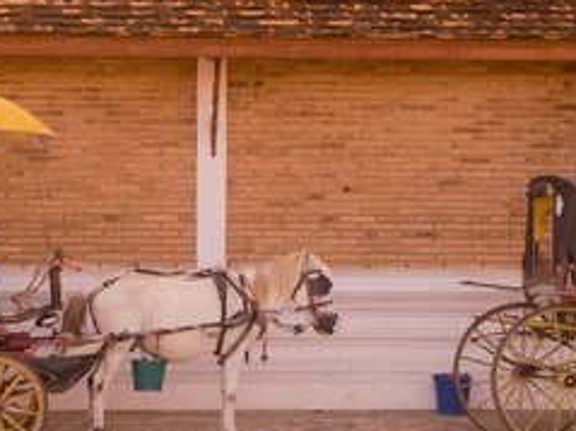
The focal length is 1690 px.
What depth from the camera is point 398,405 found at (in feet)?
49.2

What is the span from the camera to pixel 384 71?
15105 millimetres

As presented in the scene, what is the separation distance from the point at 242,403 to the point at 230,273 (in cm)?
207

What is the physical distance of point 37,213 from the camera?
1464cm

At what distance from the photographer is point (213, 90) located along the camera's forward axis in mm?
14820

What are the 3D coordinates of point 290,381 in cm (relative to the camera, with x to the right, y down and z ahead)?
(2, 144, 1483)

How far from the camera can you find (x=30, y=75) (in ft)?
48.0

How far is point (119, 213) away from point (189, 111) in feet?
3.55

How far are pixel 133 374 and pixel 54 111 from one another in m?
2.48

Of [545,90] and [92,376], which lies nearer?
[92,376]

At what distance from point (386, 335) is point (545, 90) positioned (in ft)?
8.63

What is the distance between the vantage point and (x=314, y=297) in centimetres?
1303

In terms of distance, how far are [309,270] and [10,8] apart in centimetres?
345

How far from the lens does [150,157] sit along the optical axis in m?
14.8

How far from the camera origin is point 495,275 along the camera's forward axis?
49.9ft

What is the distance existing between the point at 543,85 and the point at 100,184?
4.07 metres

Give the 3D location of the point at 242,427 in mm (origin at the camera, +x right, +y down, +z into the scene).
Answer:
(-373, 1715, 13796)

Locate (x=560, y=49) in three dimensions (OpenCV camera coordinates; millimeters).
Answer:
(2323, -1423, 14574)

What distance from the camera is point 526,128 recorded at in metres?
15.3
